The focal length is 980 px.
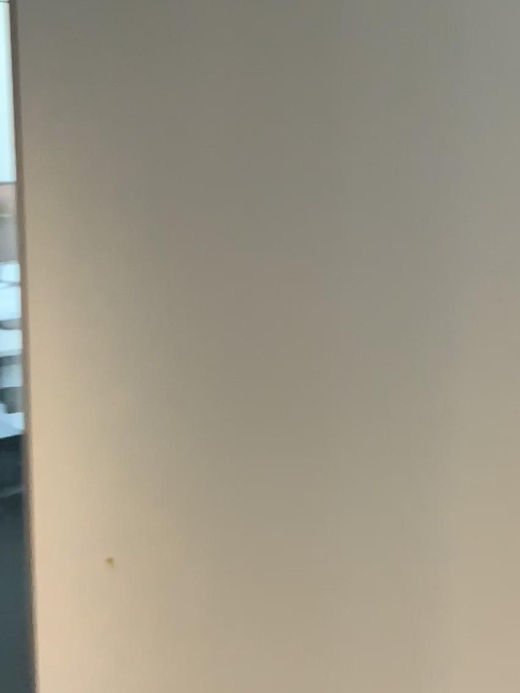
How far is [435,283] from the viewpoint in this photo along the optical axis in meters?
0.80

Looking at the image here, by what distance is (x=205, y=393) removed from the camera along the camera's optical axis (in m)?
1.08

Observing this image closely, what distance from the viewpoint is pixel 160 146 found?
1.08 metres

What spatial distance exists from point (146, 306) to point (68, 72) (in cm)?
32

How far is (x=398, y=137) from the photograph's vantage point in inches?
31.9

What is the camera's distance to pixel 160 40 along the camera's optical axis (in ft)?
3.48

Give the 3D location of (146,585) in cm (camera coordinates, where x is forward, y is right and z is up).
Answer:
(124, -14, -30)

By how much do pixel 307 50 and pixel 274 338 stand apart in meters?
0.28

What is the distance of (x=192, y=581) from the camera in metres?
1.16

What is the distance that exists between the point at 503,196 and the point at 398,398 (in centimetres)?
21

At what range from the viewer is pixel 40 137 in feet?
4.25

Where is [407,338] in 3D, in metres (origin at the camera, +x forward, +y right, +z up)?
(0.84, 0.13, 0.01)

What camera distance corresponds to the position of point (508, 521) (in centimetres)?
78

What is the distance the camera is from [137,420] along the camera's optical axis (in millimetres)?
1199

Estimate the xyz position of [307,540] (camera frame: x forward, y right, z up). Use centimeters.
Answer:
(98, 5, -19)
